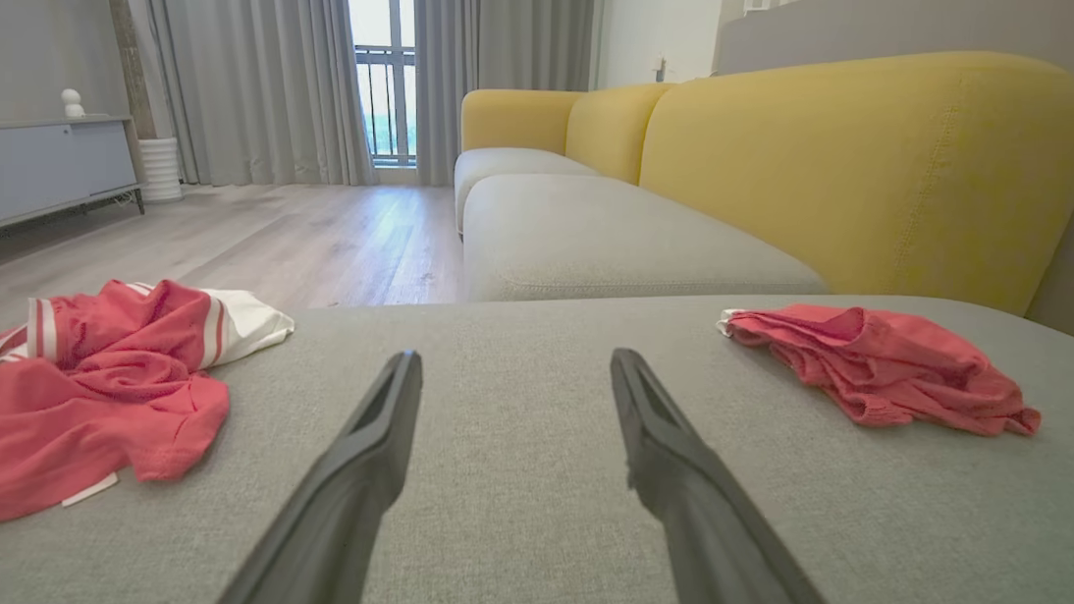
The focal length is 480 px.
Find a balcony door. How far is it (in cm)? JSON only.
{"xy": [386, 51], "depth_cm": 346.4}
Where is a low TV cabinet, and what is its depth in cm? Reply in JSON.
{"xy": [4, 167], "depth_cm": 168.3}
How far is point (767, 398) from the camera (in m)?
0.321
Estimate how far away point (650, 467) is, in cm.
7.9
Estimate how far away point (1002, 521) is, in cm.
23.7
